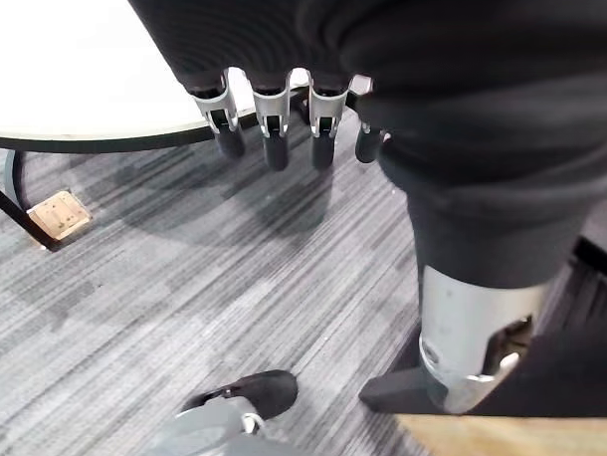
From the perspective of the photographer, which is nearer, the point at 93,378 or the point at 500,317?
the point at 500,317

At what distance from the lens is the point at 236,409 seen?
0.32 m

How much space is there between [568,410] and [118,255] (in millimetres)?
767

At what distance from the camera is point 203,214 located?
2.481 feet

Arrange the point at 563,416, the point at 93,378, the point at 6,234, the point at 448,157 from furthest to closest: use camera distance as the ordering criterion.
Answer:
the point at 6,234 → the point at 93,378 → the point at 563,416 → the point at 448,157

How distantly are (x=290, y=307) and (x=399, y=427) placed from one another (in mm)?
314

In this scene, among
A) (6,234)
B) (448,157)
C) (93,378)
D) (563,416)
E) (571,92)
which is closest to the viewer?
(571,92)

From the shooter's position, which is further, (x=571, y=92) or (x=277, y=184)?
(x=277, y=184)

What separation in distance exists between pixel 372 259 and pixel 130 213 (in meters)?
0.60

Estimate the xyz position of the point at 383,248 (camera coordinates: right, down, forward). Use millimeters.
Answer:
(207, 53, 768)

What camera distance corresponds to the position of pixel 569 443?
23.0 cm

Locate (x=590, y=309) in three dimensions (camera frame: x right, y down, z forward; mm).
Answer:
(735, 207, 747)

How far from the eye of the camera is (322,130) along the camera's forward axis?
0.514 ft

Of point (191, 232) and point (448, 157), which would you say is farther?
point (191, 232)

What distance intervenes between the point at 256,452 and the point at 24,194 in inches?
33.29

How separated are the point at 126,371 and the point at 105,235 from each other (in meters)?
0.31

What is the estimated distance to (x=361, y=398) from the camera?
570 mm

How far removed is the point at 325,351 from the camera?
0.62 meters

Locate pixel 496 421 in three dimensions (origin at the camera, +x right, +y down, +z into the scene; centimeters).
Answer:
(19.0, 19.1, 28.7)

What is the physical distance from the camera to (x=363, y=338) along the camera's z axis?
0.64 metres

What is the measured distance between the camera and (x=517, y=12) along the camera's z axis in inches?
1.93

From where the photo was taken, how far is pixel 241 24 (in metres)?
0.07

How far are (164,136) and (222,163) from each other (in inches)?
20.49
